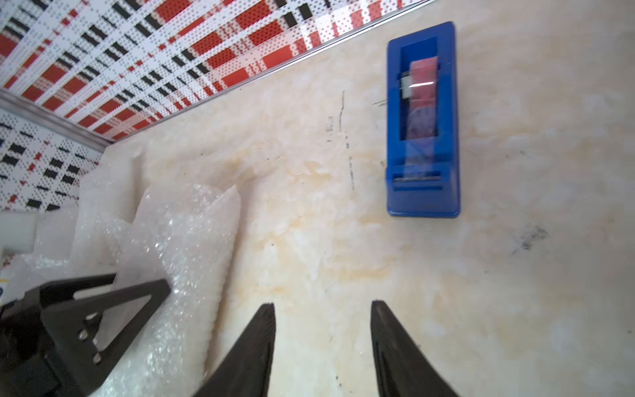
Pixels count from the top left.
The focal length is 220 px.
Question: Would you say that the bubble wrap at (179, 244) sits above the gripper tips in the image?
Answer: yes

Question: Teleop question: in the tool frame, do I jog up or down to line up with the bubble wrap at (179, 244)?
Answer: down

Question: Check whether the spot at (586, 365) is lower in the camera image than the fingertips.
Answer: yes

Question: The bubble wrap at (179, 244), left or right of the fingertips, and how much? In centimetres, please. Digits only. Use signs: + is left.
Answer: 15.2

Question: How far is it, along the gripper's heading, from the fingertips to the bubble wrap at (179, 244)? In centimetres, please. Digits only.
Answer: 12.7

